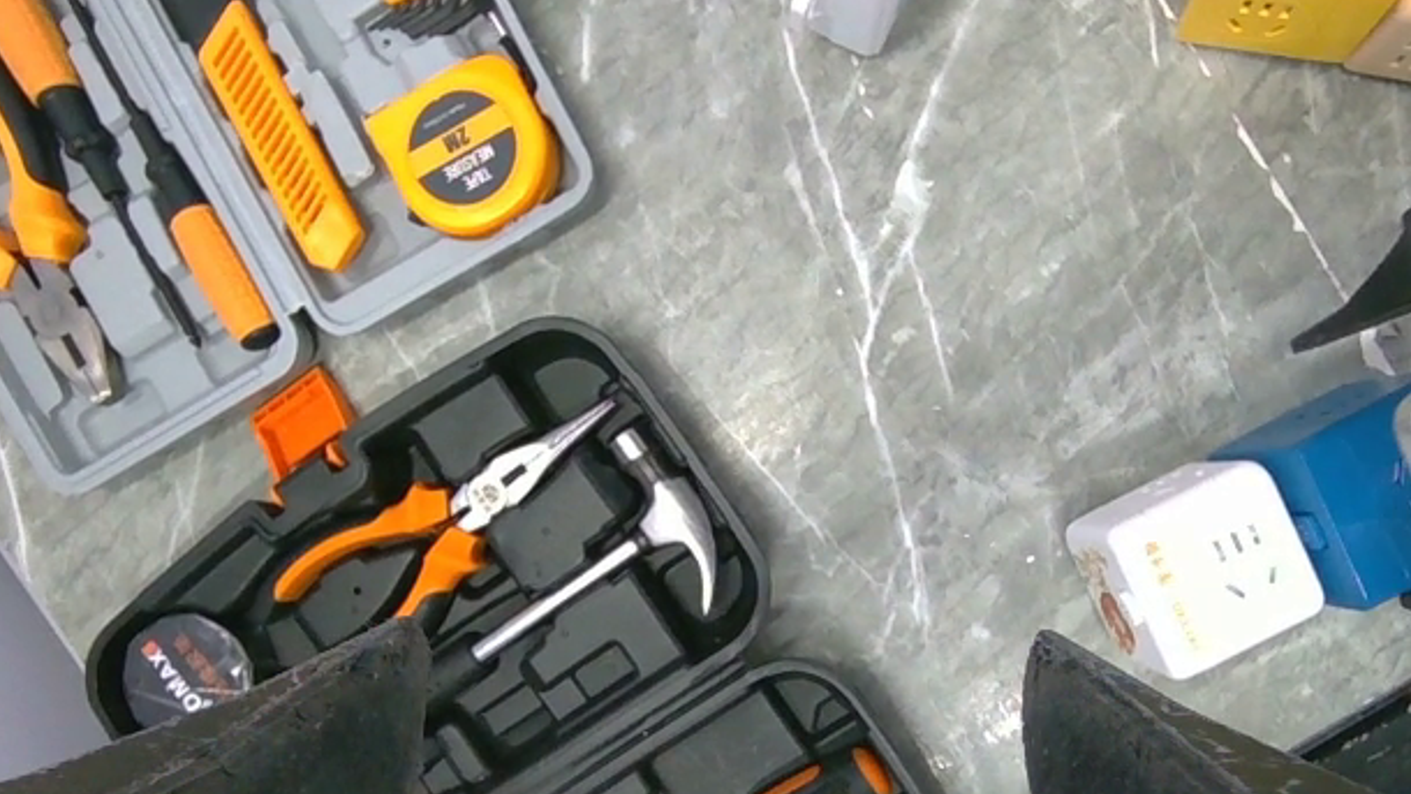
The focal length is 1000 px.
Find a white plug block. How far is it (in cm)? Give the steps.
Pixel: (1187, 552)
Edge pixels: (1154, 483), (1239, 653)
Span in pixels = √((1239 − 1154)² + (653 − 483)²) = 190 px
Real span ≈ 6.2 cm
Depth = focal length × real span ÷ span in pixels = 1000 × 6.2 ÷ 190 = 32.6 cm
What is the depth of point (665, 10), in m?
0.377
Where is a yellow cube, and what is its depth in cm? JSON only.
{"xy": [1328, 19], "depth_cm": 32.3}
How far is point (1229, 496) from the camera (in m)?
0.323
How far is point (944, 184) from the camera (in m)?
0.376
